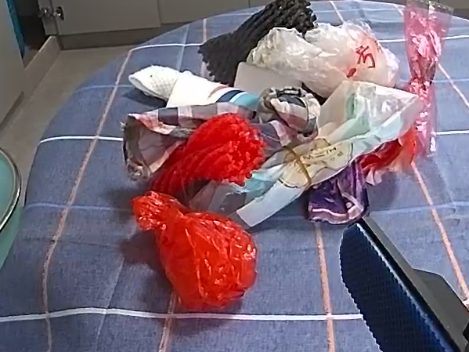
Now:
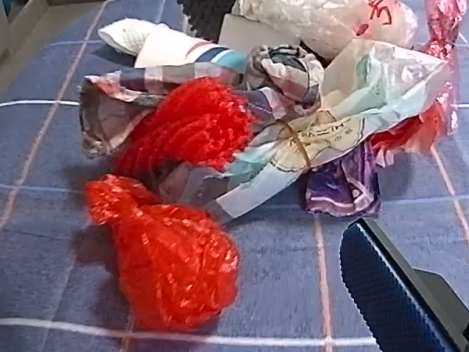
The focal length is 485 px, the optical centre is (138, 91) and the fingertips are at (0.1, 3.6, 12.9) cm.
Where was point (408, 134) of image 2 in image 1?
[392, 157]
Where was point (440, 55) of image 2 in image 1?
[418, 90]
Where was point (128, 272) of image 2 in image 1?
[172, 262]
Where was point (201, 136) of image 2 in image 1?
[225, 158]
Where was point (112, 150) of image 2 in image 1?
[151, 173]
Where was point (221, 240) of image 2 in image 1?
[243, 236]
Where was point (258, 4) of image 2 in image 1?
[267, 55]
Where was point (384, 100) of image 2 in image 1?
[368, 128]
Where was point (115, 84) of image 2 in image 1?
[155, 120]
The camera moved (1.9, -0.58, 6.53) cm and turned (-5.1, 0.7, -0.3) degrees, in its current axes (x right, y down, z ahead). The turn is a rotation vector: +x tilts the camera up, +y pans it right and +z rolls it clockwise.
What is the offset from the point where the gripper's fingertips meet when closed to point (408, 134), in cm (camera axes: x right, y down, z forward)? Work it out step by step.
In image 1: (392, 157)
Lens distortion: noticeable, but triangulation still works here
With the camera's turn undone = (392, 157) rotated by (5.1, -0.7, 0.3) degrees = (382, 114)
Disparity in x = 382 - 408 = -26 px
Pixels from centre = 382 - 138 = 244 px
Depth = (focal length × move right - pixels from centre × move ahead) / disparity = (485 × 1.9 - 244 × 6.53) / (-26) = (921.5 - 1593.32) / (-26) = -671.82 / (-26) = 25.8 cm
Right of the camera ≈ 16.2 cm
Down from the camera ≈ 2.6 cm
From the fingertips = (right, down, depth) - fingertips = (16.2, 2.6, 25.8) - (0.1, 3.6, 12.9) = (16.1, -1.0, 12.9) cm
If I closed now, would that point be between the fingertips? no
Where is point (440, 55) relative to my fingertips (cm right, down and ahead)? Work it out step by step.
In image 1: (418, 90)
Lens distortion: too large to triangulate
Estimated depth ≈ 28.6 cm
Right of the camera ≈ 20.8 cm
Down from the camera ≈ -2.5 cm
From the fingertips = (right, down, depth) - fingertips = (20.8, -2.5, 28.6) - (0.1, 3.6, 12.9) = (20.7, -6.1, 15.7) cm
If I closed now, would that point be between the fingertips? no
